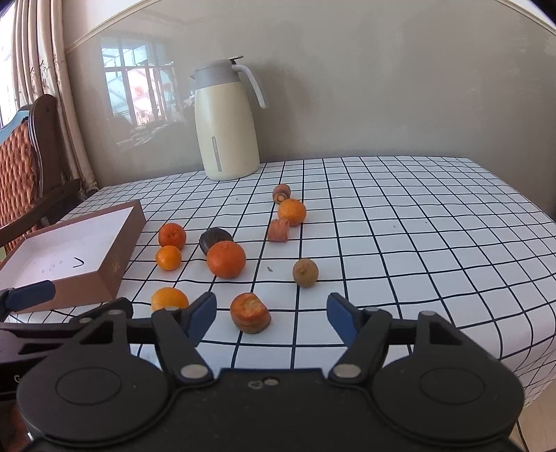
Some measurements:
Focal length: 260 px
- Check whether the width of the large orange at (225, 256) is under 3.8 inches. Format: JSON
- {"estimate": true}
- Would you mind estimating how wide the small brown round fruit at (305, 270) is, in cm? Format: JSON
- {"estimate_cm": 2.6}
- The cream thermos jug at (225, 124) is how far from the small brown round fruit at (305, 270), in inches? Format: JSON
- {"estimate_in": 15.5}
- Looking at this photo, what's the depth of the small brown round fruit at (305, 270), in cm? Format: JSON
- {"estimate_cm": 25.5}
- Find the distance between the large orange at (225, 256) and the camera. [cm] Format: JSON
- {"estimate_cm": 27.5}
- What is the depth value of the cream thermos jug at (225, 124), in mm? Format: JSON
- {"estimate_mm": 508}
